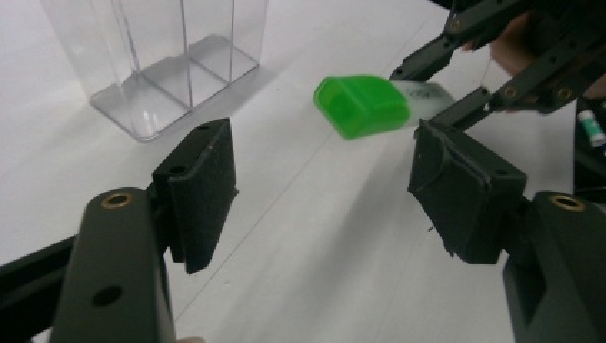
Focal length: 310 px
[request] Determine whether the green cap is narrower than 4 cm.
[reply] Yes.
